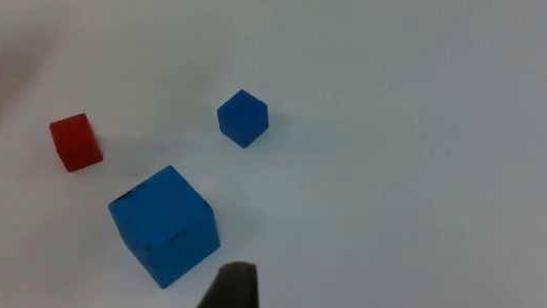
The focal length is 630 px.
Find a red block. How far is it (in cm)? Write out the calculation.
Pixel: (76, 143)
Opposite edges: (66, 118), (84, 167)
Size in the image = sqrt((84 - 66)^2 + (167 - 118)^2) = 52 px
Physical size ≈ 4.1 cm
Depth = focal length * physical size / size in the image = 630 * 4.1 / 52 = 49.7 cm
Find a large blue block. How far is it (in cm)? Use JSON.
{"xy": [164, 225], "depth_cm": 40.0}
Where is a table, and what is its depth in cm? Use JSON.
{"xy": [422, 21], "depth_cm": 59.4}
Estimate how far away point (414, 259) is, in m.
0.43
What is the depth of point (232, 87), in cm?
54.6
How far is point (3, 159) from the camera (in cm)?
50.3
